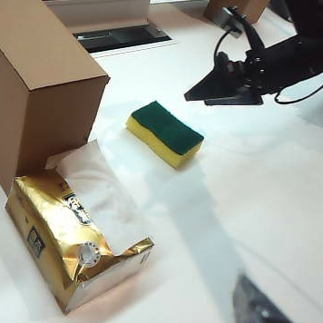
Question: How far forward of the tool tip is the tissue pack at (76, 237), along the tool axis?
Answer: 23.1 cm

